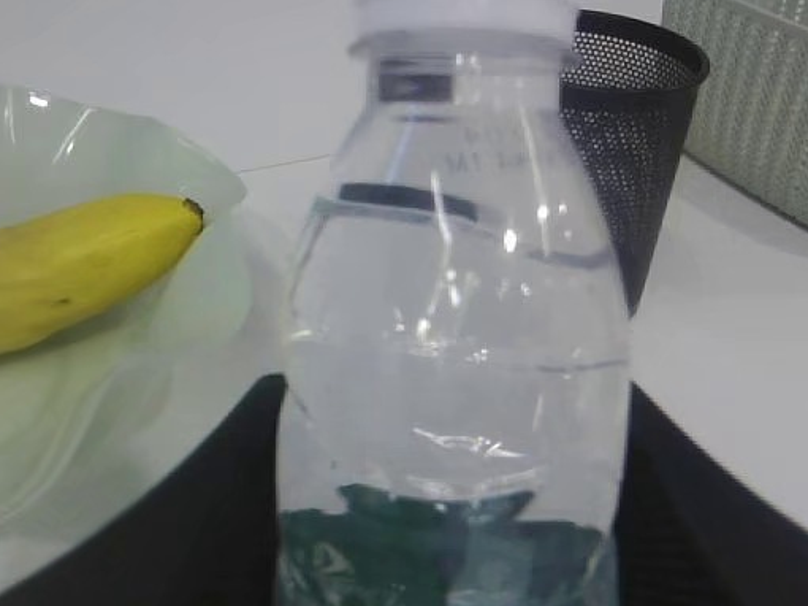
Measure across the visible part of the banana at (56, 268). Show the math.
Actual span ~ 4.1 cm
Edges: (41, 217), (72, 324)
Span in the image = sqrt((72 - 41)**2 + (324 - 217)**2) = 111 px
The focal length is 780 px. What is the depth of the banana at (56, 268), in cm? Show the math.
Depth = focal length * actual span / span in the image = 780 * 4.1 / 111 = 28.8 cm
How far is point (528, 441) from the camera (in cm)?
9.4
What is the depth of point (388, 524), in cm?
8.9
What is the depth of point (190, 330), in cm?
27.3
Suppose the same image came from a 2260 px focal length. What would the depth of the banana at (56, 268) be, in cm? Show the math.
Depth = focal length * actual span / span in the image = 2260 * 4.1 / 111 = 83.5 cm
